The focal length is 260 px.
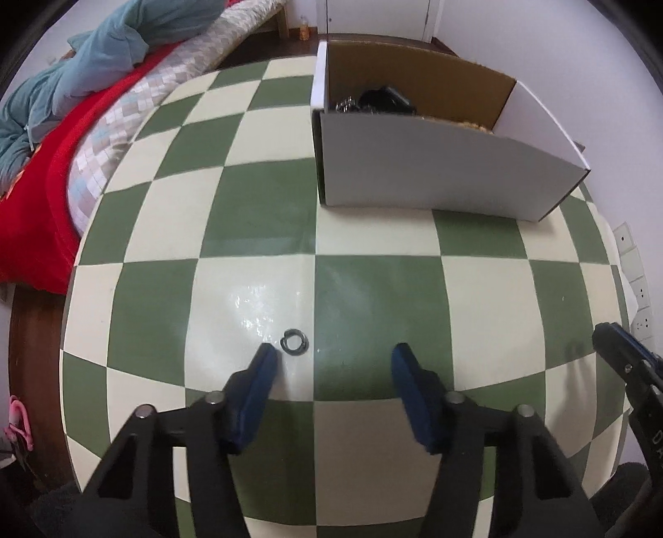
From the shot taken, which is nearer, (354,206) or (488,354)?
(488,354)

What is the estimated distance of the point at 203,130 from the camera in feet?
0.632

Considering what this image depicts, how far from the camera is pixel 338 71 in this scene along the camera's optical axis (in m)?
0.155

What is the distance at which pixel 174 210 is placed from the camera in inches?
6.28

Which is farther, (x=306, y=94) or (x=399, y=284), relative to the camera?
(x=306, y=94)

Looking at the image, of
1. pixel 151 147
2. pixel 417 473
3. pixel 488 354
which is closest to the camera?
pixel 417 473

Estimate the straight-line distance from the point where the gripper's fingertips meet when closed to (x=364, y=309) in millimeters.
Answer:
26

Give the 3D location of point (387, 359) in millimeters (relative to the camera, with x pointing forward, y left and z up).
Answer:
(126, -28, -41)

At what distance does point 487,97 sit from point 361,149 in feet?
0.580

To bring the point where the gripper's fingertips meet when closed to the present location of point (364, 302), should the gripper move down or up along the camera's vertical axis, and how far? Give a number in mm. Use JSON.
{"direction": "up", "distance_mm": 23}

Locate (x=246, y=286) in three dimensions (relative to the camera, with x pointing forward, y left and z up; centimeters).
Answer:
(14.0, 5.0, -0.3)

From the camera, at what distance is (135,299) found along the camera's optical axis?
0.447 feet

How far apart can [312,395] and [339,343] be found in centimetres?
3.0

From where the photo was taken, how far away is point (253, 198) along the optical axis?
160 mm

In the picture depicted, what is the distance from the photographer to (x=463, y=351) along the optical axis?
0.126 m

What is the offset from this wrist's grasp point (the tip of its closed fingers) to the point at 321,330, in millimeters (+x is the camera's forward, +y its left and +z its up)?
(1, 6, 9)

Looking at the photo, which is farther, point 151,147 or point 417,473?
point 151,147

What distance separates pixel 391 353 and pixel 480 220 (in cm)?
11.3

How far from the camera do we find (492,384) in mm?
119

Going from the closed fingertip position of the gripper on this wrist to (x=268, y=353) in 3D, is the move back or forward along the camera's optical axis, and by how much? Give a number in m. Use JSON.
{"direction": "back", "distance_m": 0.018}

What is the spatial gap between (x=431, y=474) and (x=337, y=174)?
175mm

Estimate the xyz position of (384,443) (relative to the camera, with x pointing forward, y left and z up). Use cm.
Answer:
(11.1, -2.7, -8.5)

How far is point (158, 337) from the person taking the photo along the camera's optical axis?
0.128 metres

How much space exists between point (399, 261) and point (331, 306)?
4.7cm

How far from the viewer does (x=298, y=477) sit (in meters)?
0.104

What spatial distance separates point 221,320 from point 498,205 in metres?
0.194

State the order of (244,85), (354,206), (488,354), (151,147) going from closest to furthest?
(488,354) < (354,206) < (151,147) < (244,85)
